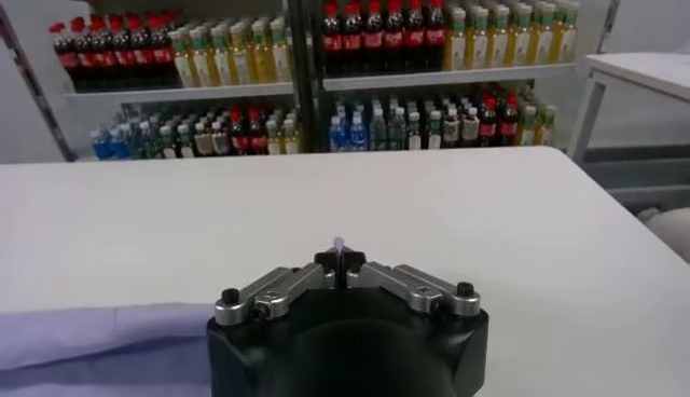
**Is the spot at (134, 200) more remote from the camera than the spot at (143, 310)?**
Yes.

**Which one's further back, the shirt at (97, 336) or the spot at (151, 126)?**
The spot at (151, 126).

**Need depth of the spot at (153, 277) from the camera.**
34.7 centimeters.

